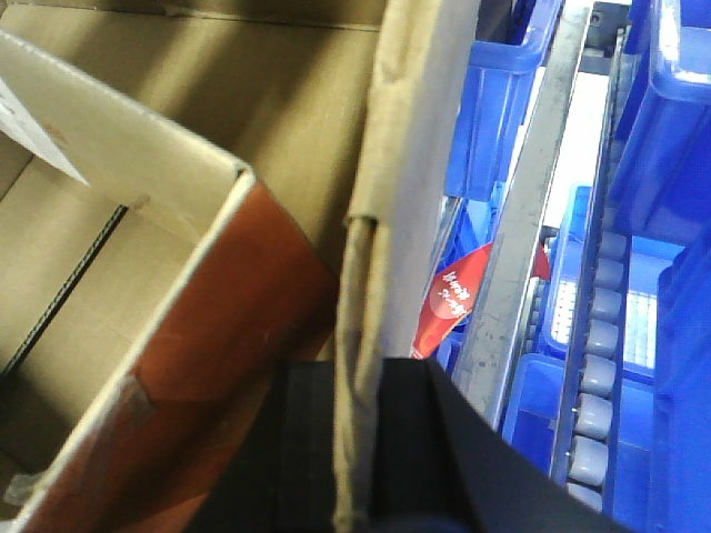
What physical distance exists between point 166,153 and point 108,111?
0.025m

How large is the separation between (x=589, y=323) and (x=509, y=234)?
104 millimetres

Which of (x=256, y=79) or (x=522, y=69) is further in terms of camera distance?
(x=522, y=69)

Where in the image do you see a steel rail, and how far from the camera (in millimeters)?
(522, 222), 473 millimeters

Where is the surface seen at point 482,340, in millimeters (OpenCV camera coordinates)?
(98, 71, 423)

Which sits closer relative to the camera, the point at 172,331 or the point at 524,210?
the point at 172,331

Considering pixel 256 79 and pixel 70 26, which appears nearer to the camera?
pixel 256 79

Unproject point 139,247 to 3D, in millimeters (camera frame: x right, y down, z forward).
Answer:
(-121, -1, 309)

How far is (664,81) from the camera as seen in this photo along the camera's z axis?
14.71 inches

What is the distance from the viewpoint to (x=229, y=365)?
0.551 feet

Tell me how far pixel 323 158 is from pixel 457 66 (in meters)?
0.129

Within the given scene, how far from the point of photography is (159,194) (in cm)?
24.0

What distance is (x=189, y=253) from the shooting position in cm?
30.0

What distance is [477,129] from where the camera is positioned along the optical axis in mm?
500

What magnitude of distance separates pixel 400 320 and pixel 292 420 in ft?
0.138

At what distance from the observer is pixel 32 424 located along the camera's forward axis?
0.931 ft

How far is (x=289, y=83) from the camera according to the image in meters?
0.321

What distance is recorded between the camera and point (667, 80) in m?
0.373
